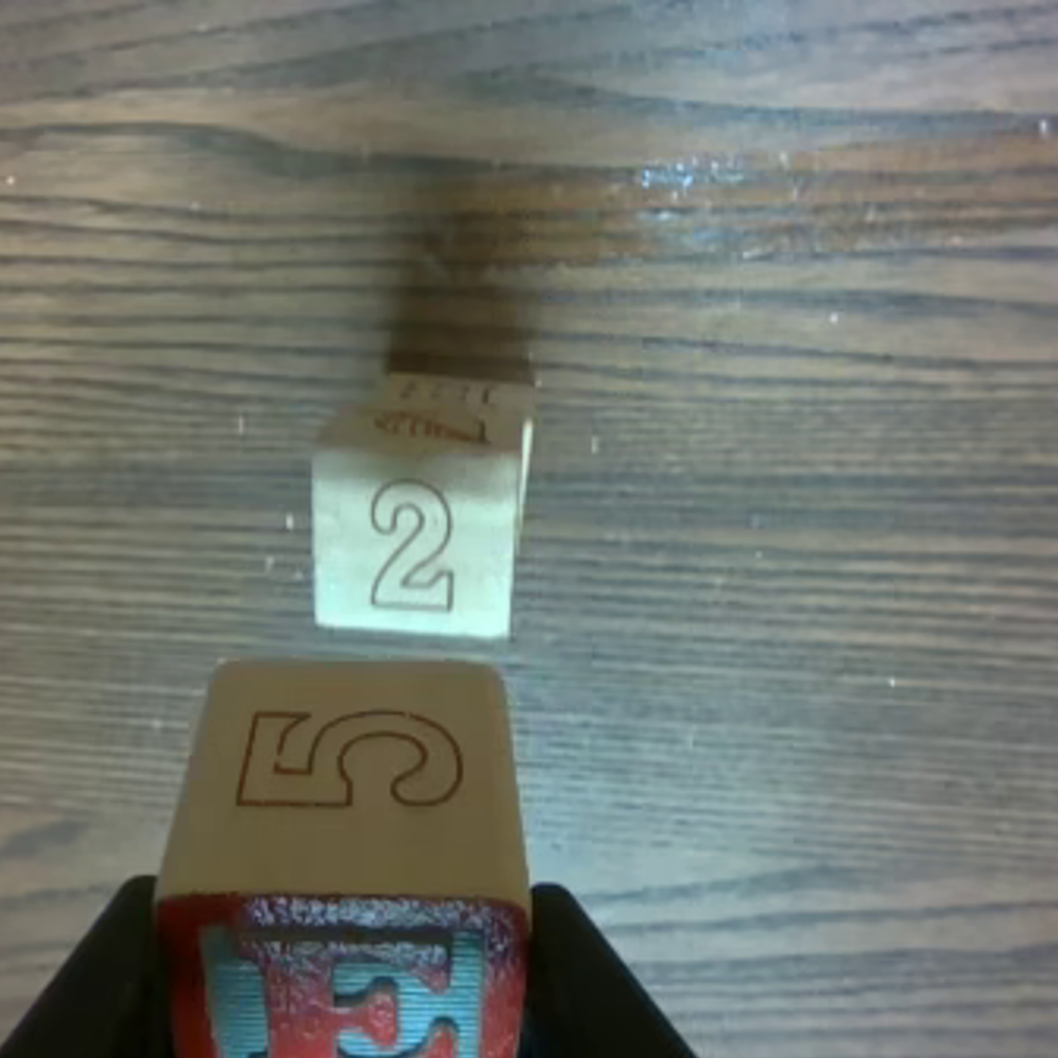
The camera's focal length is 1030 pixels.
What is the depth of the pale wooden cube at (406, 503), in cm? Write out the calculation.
Actual size: about 3.0 cm
Opposite edges: (313, 497), (521, 512)
Size in pixels = sqrt((521 - 313)^2 + (512 - 497)^2) = 209 px
Distance from the camera = focal length * actual size / size in pixels = 1030 * 3.0 / 209 = 14.8 cm
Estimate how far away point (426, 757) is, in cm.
9.3
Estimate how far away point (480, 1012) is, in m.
0.084
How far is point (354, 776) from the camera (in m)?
0.091
